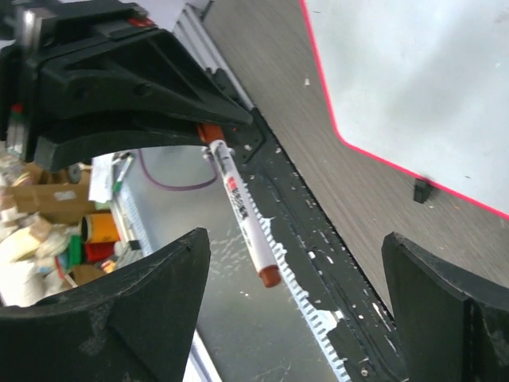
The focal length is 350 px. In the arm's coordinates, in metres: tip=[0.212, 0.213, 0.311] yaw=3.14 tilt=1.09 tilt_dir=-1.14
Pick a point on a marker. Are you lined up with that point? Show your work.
Marker: pixel (261, 252)
Spot straight below the gripper: (465, 223)
Offset right in the image: about -0.028 m
Offset up in the image: about -0.009 m
Image right, in the arm's axes = (cos(yaw), sin(yaw)) = (cos(3.14), sin(3.14)) = (-1.000, 0.002)
Image up, in the arm's axes = (-sin(yaw), cos(yaw)) = (-0.002, -1.000)
Move = offset right * image right + offset up * image up = -0.028 * (-1.000, 0.002) + (-0.009) * (-0.002, -1.000) = (0.028, 0.009) m
New position = tip + move = (0.212, 0.213) + (0.028, 0.009) = (0.240, 0.222) m
Length of the move = sqrt(0.028^2 + 0.009^2) = 0.029 m
Lined up (within 0.02 m)? 0.029 >= 0.02, so no
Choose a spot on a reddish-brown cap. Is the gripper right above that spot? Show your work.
Reddish-brown cap: pixel (270, 276)
Spot straight below the gripper: (465, 223)
Offset right in the image: about -0.021 m
Offset up in the image: about -0.020 m
Image right, in the arm's axes = (cos(yaw), sin(yaw)) = (cos(3.14), sin(3.14)) = (-1.000, 0.002)
Image up, in the arm's axes = (-sin(yaw), cos(yaw)) = (-0.002, -1.000)
Move = offset right * image right + offset up * image up = -0.021 * (-1.000, 0.002) + (-0.020) * (-0.002, -1.000) = (0.021, 0.020) m
New position = tip + move = (0.212, 0.213) + (0.021, 0.020) = (0.233, 0.233) m
Length of the move = sqrt(0.021^2 + 0.020^2) = 0.029 m
Lined up (within 0.02 m)? 0.029 >= 0.02, so no
